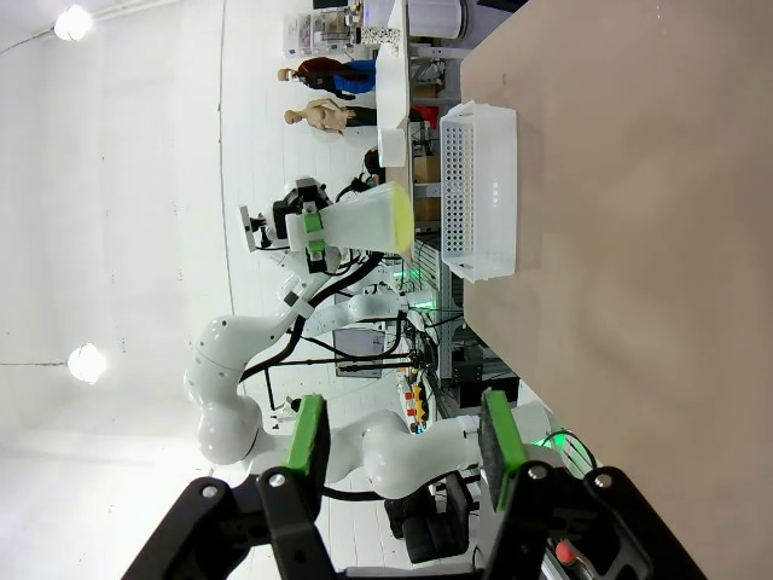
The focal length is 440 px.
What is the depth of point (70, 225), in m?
3.66
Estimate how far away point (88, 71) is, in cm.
332.0
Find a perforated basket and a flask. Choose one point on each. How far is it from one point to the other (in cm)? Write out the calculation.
Perforated basket: pixel (480, 186), depth ~ 64.1 cm
Flask: pixel (368, 222), depth ~ 60.0 cm
Gap across the image ~ 17.8 cm
Depth gap = 64.1 - 60.0 = 4.1 cm
Total distance = sqrt(gap across the image**2 + depth gap**2) = sqrt(17.8**2 + 4.1**2) = 18.3 cm
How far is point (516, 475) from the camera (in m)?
0.11
